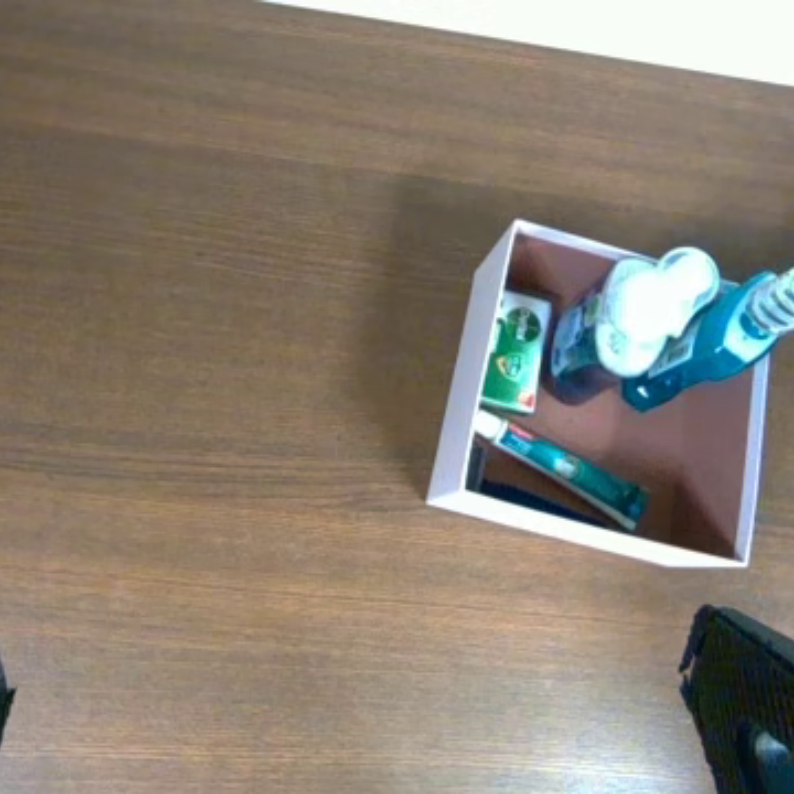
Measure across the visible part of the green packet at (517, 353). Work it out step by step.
Real span ≈ 9.1 cm
Edge pixels: (506, 411), (528, 296)
Span in pixels = √((528 - 506)² + (411 - 296)²) = 117 px
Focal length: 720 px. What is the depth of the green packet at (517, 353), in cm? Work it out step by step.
Distance from the camera = focal length · real span / span in pixels = 720 · 9.1 / 117 = 56.0 cm
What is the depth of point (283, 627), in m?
0.493
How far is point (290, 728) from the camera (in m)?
0.478
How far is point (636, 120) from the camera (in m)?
0.627
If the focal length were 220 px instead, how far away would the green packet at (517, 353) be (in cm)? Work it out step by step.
Distance from the camera = focal length · real span / span in pixels = 220 · 9.1 / 117 = 17.1 cm
